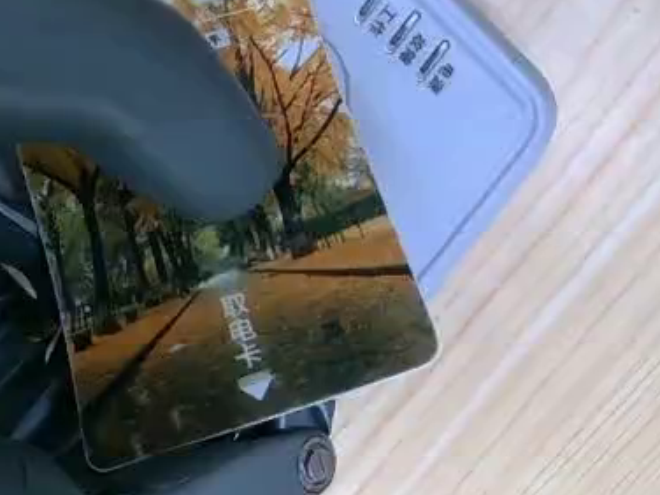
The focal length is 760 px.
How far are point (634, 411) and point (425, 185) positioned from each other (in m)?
0.09

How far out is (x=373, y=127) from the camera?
165 millimetres

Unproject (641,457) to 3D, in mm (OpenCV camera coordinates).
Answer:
(85, 58, 214)

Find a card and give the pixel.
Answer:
[229,279]

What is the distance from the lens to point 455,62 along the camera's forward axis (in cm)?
16.5

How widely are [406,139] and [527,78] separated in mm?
30

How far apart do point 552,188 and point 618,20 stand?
0.129 ft

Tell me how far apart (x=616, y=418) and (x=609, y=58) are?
0.09 meters

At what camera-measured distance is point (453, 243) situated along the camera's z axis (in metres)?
0.17

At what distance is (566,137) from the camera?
0.18m

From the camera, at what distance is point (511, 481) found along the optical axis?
20.4cm

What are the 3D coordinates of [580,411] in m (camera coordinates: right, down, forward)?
(0.065, 0.044, 0.204)

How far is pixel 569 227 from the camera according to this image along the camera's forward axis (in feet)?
0.62

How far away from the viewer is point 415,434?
0.19 metres

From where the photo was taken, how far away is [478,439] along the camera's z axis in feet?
0.65
